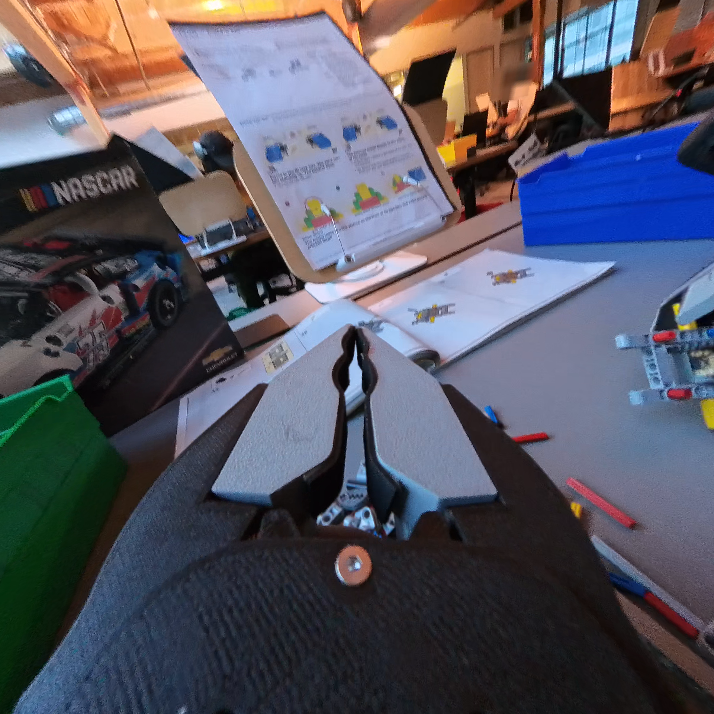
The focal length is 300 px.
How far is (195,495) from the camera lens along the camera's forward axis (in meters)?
0.064

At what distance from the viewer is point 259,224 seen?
1728 mm

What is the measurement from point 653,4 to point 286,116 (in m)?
8.049

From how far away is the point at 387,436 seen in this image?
0.078 m

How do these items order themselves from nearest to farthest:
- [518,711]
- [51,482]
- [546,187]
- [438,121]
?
[518,711], [51,482], [546,187], [438,121]

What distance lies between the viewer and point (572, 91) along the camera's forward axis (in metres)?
0.748

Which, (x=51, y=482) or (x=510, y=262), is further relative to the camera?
(x=510, y=262)

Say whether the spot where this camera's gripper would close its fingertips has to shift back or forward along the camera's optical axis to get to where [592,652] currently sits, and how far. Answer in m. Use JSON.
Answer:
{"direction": "back", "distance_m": 0.111}

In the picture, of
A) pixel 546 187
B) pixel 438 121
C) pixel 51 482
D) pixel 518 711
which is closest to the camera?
pixel 518 711

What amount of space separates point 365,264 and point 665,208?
37.4 centimetres

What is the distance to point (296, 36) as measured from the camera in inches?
20.24

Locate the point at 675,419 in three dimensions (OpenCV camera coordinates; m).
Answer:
(0.199, 0.039, 0.188)

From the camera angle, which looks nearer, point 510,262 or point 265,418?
point 265,418

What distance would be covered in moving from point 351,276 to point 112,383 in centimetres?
41.6

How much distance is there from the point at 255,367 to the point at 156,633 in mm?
364

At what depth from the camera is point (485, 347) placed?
0.301 meters

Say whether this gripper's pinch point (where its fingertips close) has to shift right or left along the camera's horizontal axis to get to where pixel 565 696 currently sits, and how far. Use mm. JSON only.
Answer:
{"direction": "right", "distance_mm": 27}

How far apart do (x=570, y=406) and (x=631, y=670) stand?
21.0cm

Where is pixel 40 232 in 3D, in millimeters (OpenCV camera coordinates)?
(-295, -116, 280)

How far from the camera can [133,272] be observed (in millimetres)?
332

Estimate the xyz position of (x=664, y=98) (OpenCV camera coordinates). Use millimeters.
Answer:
(813, -684, 793)

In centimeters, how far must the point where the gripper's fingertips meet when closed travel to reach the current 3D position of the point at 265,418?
8.0

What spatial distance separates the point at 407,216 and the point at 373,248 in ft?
0.319

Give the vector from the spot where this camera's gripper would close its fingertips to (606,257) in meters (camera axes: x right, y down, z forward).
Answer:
(0.322, -0.113, 0.235)

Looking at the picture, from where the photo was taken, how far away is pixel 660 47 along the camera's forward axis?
234.9 cm

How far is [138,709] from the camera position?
37 mm
